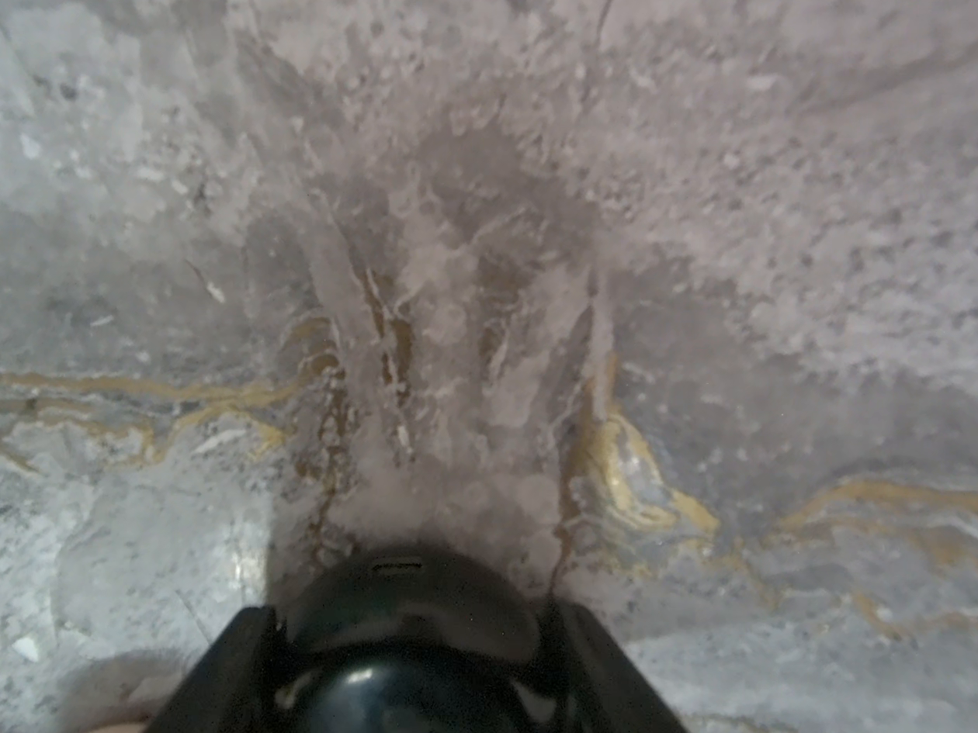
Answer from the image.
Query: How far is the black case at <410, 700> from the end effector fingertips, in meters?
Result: 0.020m
